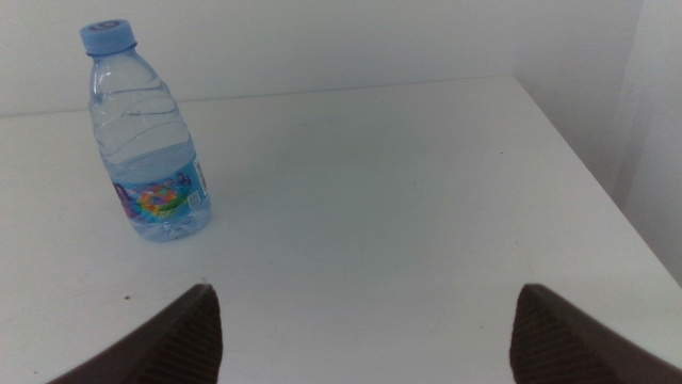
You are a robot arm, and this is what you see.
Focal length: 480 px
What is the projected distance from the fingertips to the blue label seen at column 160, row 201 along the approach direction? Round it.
9 in
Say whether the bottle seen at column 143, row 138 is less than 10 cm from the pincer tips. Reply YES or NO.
NO
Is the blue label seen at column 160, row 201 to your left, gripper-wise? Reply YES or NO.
YES
